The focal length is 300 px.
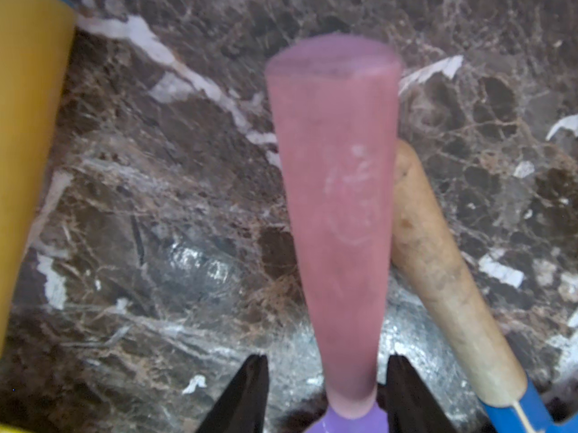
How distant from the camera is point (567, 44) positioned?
0.080m

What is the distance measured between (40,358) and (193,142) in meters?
0.096

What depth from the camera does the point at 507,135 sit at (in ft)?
0.292

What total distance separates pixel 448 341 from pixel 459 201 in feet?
0.141

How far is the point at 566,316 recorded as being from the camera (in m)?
0.103

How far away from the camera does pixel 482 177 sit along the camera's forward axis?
0.093 m

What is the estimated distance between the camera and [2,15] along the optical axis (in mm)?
76

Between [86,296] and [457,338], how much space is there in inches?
4.95

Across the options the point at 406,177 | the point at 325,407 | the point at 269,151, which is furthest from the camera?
the point at 325,407

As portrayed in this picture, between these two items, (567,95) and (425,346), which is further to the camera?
(425,346)

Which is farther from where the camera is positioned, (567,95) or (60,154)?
(60,154)

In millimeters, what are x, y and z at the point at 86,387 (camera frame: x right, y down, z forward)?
(-74, 60, 127)

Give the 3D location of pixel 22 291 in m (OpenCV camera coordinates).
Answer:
(-0.091, 0.024, 0.119)

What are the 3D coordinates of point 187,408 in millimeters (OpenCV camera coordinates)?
(-38, 69, 126)

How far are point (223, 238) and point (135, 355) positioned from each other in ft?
0.180

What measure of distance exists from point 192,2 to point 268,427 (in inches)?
5.62

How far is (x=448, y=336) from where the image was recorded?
0.092 meters

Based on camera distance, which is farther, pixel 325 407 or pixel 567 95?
pixel 325 407

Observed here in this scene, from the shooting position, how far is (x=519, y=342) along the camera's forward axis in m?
0.107

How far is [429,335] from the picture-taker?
4.33 inches

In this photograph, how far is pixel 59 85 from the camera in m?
0.090

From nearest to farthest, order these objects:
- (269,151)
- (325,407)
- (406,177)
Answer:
(406,177) → (269,151) → (325,407)

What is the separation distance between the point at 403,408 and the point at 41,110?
0.121 m
